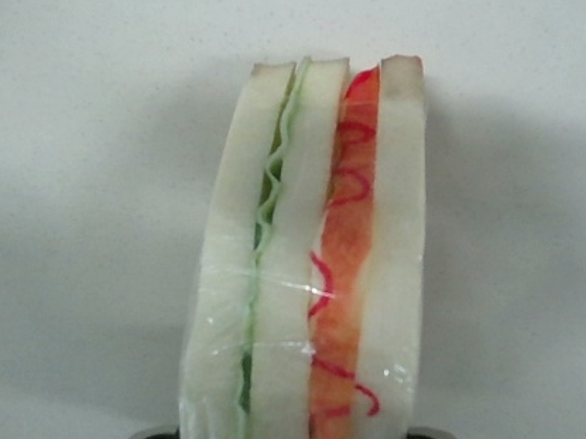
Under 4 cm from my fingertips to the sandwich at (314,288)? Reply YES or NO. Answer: NO
